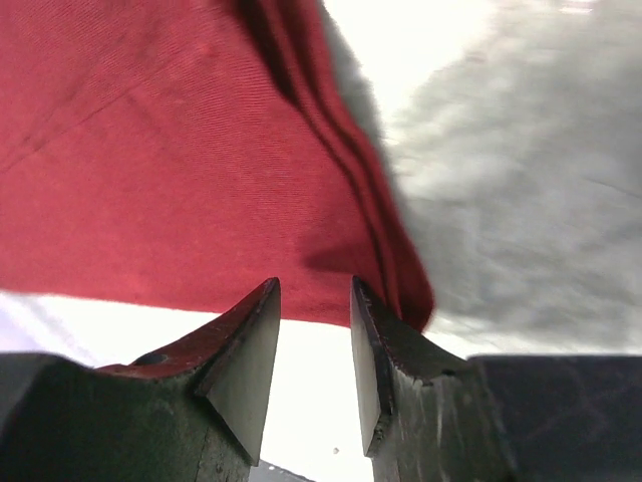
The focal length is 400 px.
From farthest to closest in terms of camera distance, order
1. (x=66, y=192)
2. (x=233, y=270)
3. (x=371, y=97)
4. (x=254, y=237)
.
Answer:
(x=66, y=192) > (x=233, y=270) > (x=254, y=237) > (x=371, y=97)

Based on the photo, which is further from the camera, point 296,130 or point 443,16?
point 296,130

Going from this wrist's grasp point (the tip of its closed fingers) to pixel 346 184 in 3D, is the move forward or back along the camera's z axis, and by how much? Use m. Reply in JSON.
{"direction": "back", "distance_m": 0.024}

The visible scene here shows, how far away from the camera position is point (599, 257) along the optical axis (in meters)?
0.098

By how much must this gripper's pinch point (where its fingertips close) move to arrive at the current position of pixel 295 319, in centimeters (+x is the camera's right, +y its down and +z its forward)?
(-1.1, 2.0, 3.7)

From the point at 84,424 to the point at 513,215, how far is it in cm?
10.1

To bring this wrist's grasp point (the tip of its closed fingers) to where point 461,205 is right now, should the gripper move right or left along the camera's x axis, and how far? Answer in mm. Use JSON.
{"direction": "right", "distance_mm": 42}

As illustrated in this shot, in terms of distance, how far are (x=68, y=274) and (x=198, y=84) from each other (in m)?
0.255

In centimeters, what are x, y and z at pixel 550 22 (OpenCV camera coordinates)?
(4.3, -4.2, 7.6)

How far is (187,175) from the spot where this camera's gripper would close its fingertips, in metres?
0.072

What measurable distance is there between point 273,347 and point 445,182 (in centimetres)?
8.0

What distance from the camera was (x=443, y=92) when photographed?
3.71 inches

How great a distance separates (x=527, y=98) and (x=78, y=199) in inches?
9.29

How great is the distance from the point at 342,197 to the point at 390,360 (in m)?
0.066

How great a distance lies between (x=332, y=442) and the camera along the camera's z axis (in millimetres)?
259

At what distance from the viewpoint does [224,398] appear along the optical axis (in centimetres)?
7.7

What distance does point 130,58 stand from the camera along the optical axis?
0.459ft

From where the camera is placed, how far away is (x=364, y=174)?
0.119 m

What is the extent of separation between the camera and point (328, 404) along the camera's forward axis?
22.7cm

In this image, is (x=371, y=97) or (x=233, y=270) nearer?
(x=371, y=97)

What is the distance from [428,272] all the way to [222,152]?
0.280 ft

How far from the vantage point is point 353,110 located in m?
0.110

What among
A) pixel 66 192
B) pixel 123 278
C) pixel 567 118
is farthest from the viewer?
pixel 123 278

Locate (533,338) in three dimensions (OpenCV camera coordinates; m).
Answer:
(0.065, 0.032, 0.124)

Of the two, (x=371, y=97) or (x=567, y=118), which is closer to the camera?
(x=567, y=118)

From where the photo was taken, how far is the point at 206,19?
0.113 meters

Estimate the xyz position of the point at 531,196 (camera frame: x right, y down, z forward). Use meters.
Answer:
(0.051, -0.011, 0.098)
